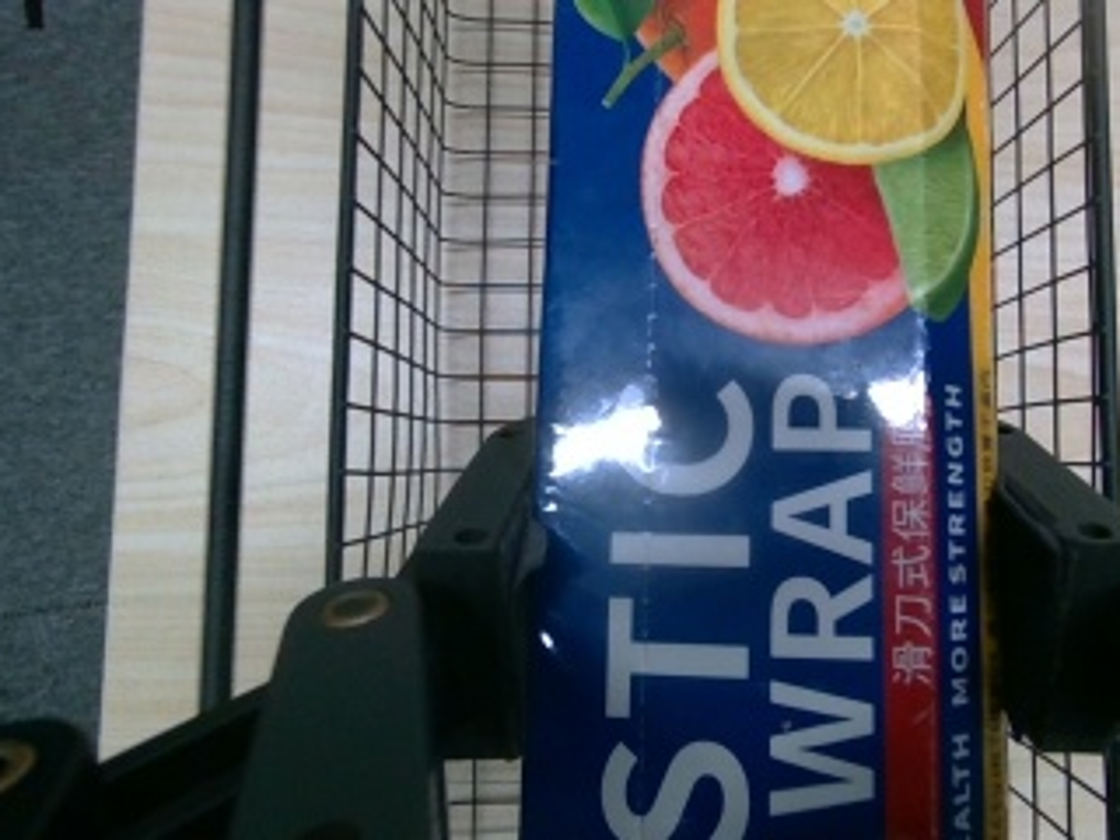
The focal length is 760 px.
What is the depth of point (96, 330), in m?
0.797
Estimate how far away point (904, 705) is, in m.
0.064
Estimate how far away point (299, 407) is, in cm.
20.9
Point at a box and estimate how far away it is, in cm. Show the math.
Position in the image: (764, 694)
Opposite edges: (540, 419), (992, 419)
Apparent span = 992 - 540 = 452 px
True span ~ 4.1 cm
Distance from the camera = focal length * true span / apparent span = 760 * 4.1 / 452 = 6.9 cm
